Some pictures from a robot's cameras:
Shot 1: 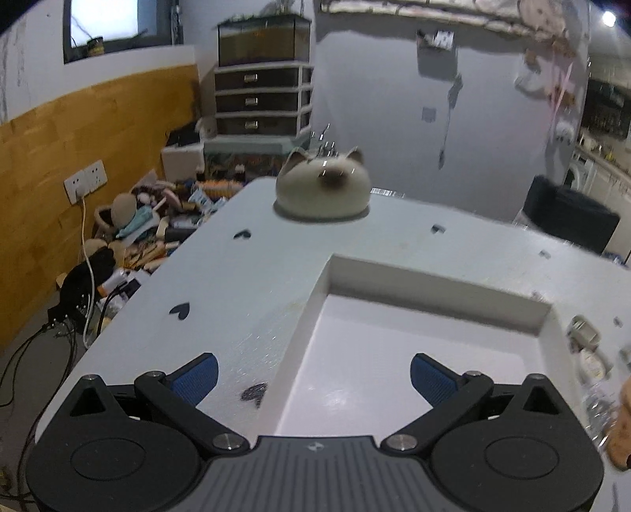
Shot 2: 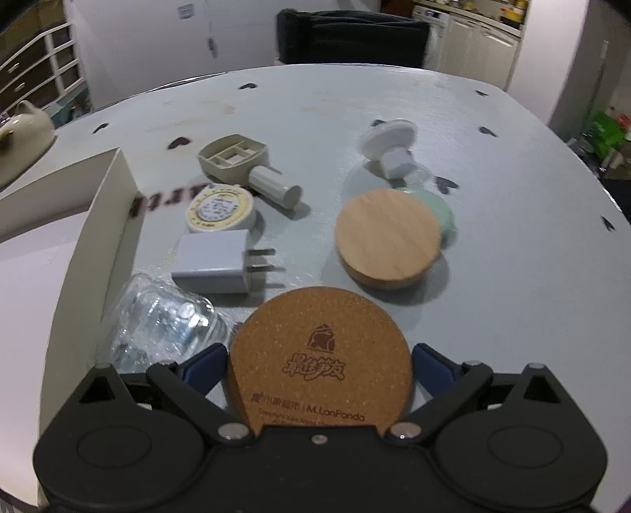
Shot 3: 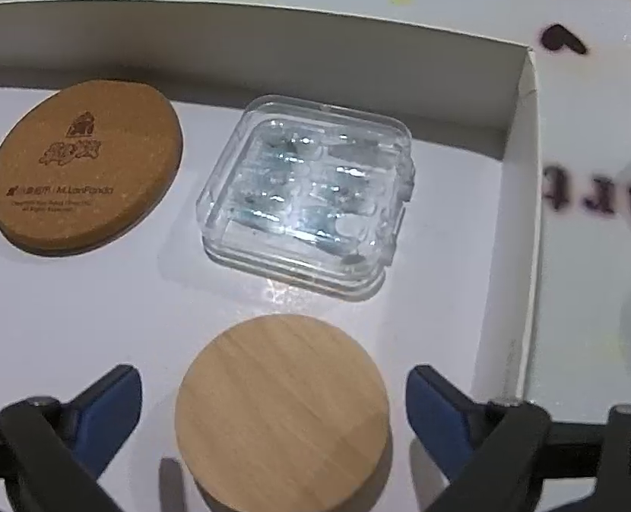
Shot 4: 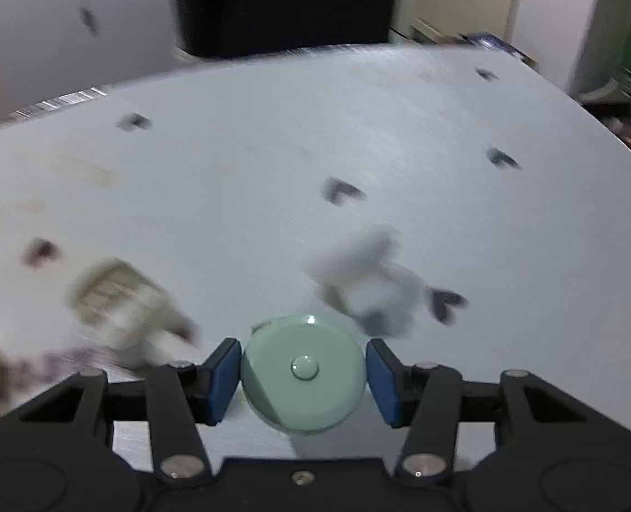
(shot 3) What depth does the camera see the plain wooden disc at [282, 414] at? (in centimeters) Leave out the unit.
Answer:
17.0
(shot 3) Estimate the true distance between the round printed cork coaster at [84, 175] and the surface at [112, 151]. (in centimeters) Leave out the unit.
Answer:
1.7
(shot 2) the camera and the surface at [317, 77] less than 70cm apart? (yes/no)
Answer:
Yes
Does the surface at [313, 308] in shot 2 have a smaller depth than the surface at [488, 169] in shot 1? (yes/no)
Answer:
Yes
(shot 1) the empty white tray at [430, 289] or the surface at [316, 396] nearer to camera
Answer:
surface at [316, 396]
